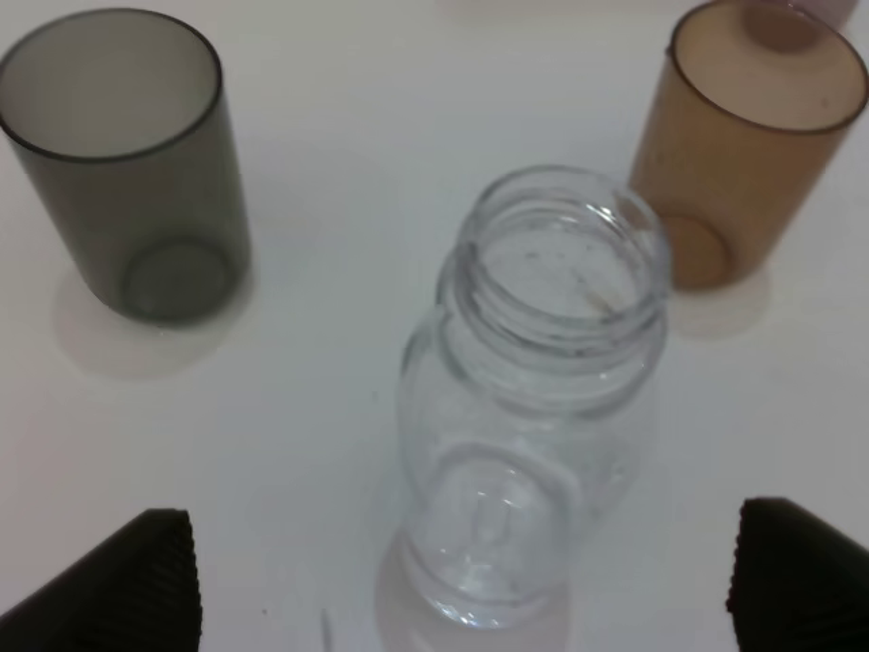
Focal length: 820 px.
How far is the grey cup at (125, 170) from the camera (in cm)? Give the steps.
True span ≈ 6.0 cm
Edges: (34, 186), (234, 152)
Span in pixels = √((234 − 34)² + (186 − 152)²) = 203 px
Distance = focal length × true span ÷ span in pixels = 820 × 6.0 ÷ 203 = 24.2 cm
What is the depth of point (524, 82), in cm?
39.9
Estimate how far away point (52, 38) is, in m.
0.258
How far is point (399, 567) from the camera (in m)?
0.262
